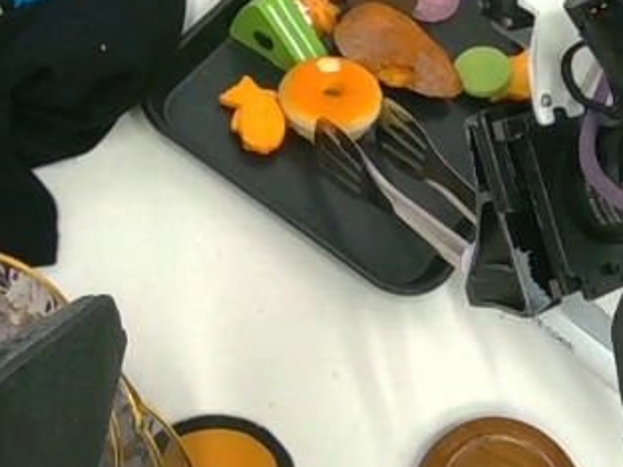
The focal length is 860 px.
Q: What's the distance from my viewpoint to the point at x=16, y=199?
A: Around 52.3 cm.
Q: how far away is the point at x=329, y=267 from the camera in this shot
A: Around 55.8 cm.
Q: Okay, how far behind the point at x=618, y=60 does the point at x=223, y=126 sit?
A: Around 28.7 cm.
Q: Report the depth value at the point at x=50, y=26.
A: Around 51.2 cm.
Q: Roughly how far is the point at x=156, y=239 from the point at x=329, y=267 in the actual scene?
A: Around 11.0 cm.
Q: Tell me the distance between the camera and the point at x=14, y=205.
A: Around 52.3 cm.
